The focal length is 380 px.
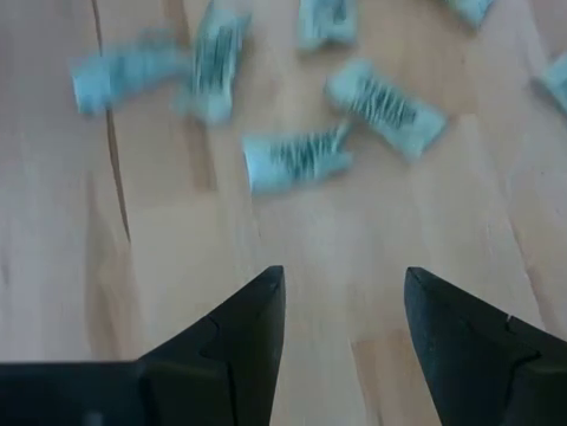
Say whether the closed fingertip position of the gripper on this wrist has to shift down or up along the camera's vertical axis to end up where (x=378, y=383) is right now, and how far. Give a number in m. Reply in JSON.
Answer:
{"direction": "down", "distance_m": 0.053}

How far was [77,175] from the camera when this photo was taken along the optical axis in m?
0.185

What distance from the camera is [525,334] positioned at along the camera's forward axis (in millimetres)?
63

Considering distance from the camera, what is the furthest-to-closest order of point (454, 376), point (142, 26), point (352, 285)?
point (142, 26), point (352, 285), point (454, 376)

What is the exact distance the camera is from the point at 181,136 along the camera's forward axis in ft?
0.612

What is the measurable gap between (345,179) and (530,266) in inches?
3.70

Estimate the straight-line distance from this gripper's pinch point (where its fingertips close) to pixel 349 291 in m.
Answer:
0.063

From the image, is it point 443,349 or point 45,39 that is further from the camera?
point 45,39

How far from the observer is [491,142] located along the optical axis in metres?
0.178

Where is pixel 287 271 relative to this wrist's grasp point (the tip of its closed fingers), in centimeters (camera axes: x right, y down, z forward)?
(-1.6, 0.6, 6.3)

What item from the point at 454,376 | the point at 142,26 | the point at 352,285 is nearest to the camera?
the point at 454,376

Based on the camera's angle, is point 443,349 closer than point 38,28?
Yes

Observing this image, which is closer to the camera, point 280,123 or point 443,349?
point 443,349

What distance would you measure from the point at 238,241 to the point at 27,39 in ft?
0.488

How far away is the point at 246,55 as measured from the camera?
0.634ft

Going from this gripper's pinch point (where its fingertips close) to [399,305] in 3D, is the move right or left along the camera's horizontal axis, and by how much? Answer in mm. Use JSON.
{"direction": "right", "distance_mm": 34}

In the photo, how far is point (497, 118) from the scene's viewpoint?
0.180m

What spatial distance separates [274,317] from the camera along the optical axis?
0.087 meters

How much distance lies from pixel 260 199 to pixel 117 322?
0.082 meters

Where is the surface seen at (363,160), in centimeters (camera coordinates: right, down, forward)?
(3.8, -2.5, 18.0)

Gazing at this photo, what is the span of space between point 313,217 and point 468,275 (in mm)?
75

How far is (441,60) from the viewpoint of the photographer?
18.8cm

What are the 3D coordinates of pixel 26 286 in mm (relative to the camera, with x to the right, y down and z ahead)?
(-113, 33, 177)

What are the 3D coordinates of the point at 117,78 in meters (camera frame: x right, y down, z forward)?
(-0.077, -0.063, 0.185)

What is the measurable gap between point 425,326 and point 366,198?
0.310 ft

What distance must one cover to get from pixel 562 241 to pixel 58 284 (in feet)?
0.756

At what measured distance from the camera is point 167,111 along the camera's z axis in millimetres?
189
